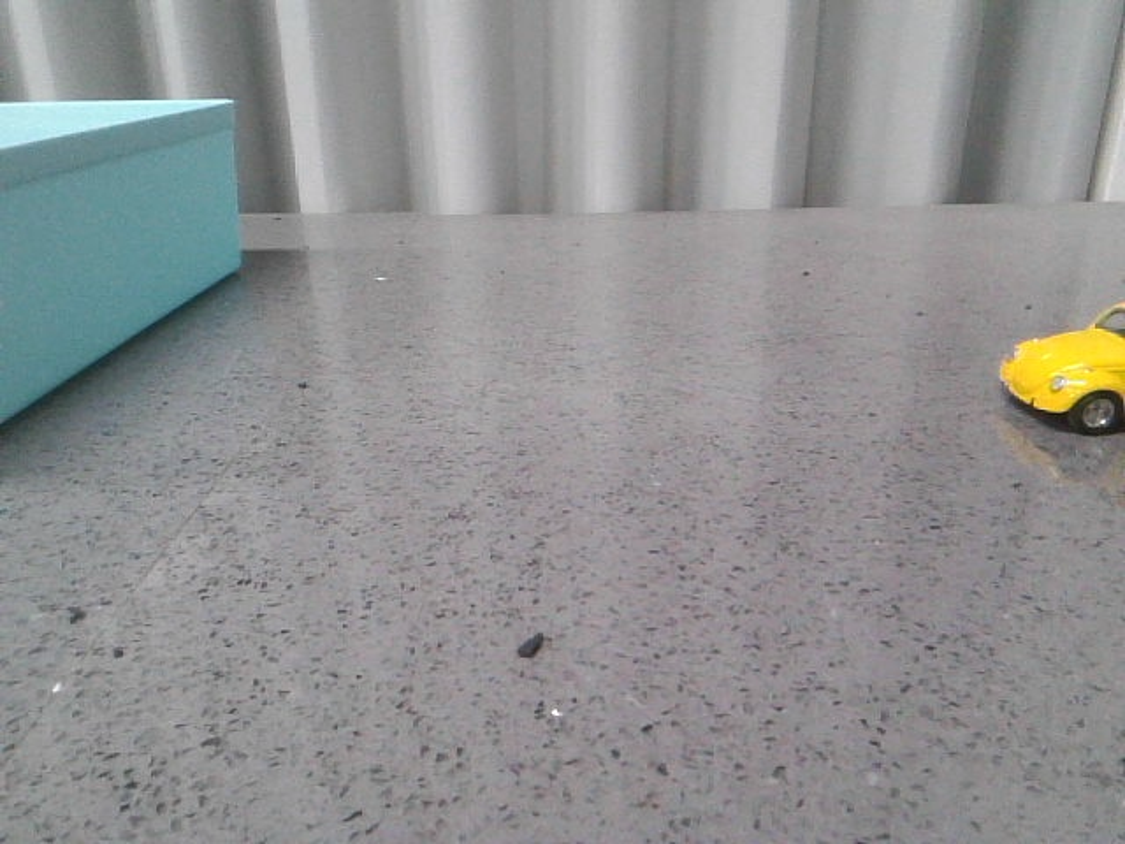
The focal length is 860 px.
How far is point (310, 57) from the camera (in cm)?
68.5
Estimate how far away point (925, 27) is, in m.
0.678
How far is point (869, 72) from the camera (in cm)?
72.5
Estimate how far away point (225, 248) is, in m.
0.527
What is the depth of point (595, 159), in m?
0.709
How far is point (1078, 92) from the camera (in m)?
0.683
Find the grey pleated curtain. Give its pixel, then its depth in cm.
(345, 106), 71.5 cm
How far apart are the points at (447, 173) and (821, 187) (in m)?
0.339
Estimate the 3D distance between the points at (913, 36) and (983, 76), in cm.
12.5
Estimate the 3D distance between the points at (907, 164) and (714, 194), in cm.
15.8
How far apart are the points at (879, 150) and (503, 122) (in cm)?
32.0
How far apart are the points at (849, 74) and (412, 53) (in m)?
0.379
